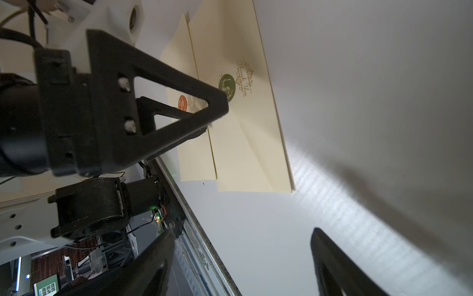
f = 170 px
Prompt: sideways offset the cream envelope @ (229,53) vs gripper
In mm, please. Format: JSON Count right as positive.
Response: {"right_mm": -14}

Prompt: What is the projected distance from the fingertips to the cream envelope @ (229,53) along the approach direction, in mm? Format: JSON
Response: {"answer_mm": 137}

Prompt: in my own camera frame should I move up or down so I'm pointing straight at the cream envelope @ (229,53)
Format: JSON
Response: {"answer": "up"}

